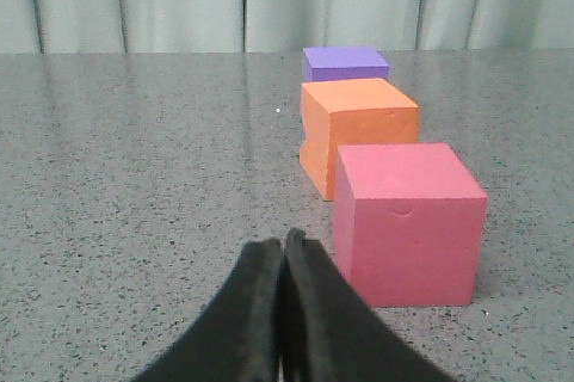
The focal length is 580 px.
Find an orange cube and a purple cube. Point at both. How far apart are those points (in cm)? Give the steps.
Orange cube: at (347, 111), depth ≈ 35.3 cm
Purple cube: at (323, 63), depth ≈ 45.6 cm
Gap in the image plane ≈ 4.4 cm
Depth gap = 45.6 − 35.3 = 10.3 cm
Total distance = √(gap in the image plane² + depth gap²) = √(4.4² + 10.3²) = 11.2 cm
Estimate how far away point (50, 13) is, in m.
0.680
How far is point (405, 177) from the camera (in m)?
0.275
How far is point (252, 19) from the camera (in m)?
0.693
